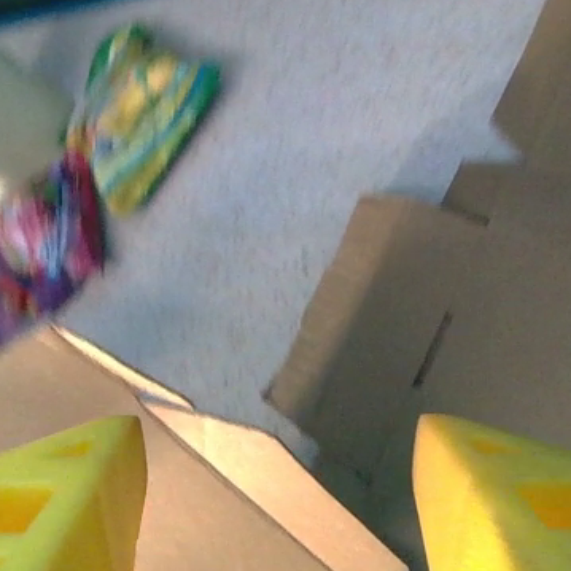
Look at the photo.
The gripper tips — how far from the cardboard at pixel (209, 535)? Tell me briefly. 0.160 metres, roughly.
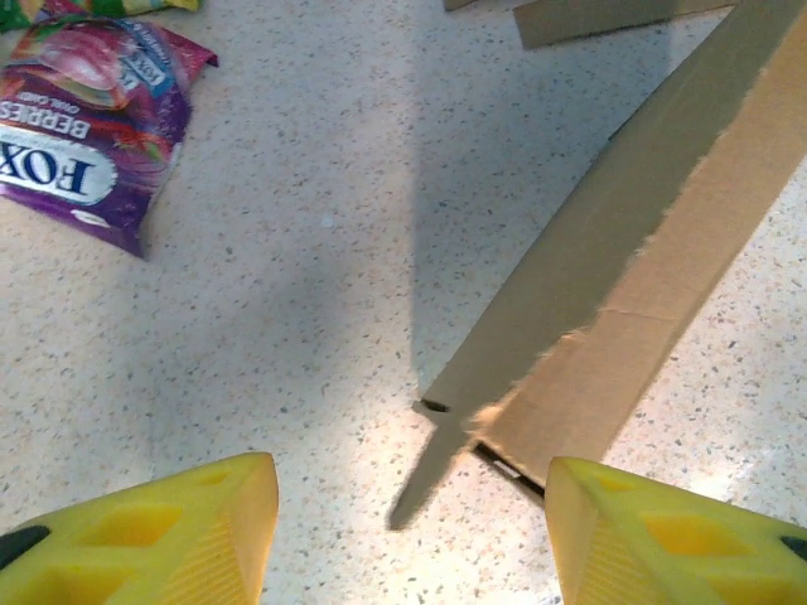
The gripper tips — how far from the cardboard at pixel (573, 383)? Tell me briefly. 0.073 metres, roughly.
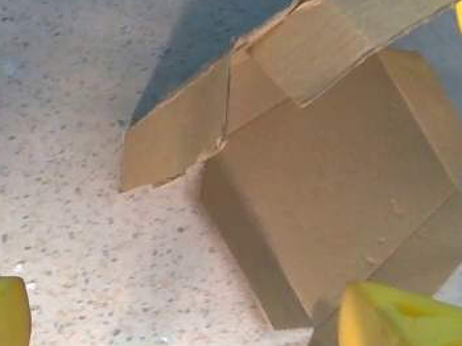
The gripper tips — how far from the cardboard box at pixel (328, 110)? Tell me briefly. 0.341 metres, roughly.
